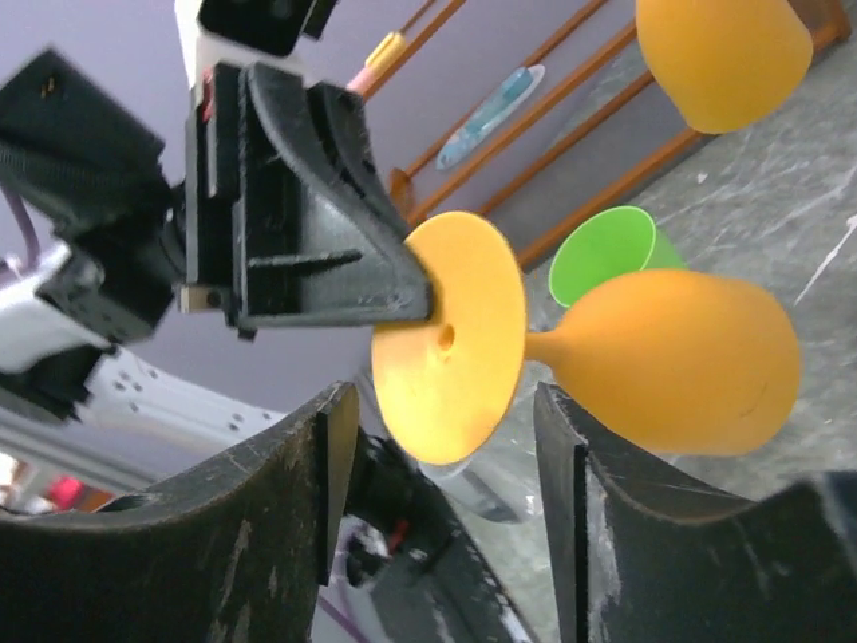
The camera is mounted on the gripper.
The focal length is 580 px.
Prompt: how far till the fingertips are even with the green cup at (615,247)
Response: approximately 22.7 centimetres

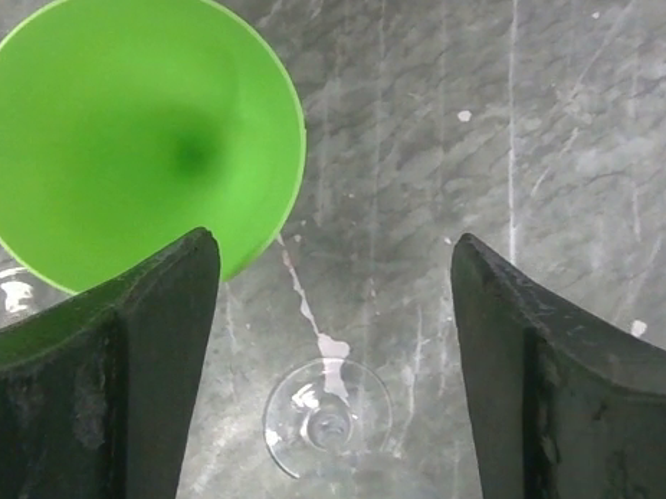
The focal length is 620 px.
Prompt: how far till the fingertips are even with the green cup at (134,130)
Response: approximately 7.3 centimetres

